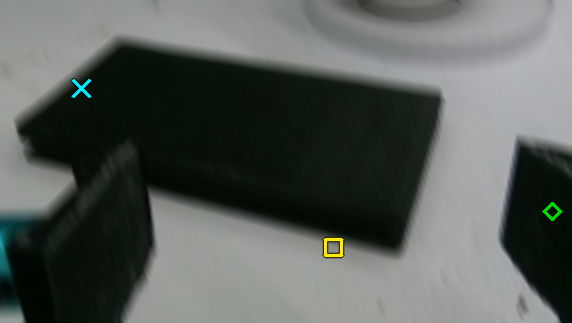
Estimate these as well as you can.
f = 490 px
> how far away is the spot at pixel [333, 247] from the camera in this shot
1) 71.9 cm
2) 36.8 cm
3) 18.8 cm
3)
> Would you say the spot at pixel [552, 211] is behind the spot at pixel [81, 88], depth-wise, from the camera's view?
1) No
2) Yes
1)
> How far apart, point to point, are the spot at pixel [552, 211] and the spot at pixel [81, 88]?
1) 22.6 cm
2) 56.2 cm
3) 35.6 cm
1)
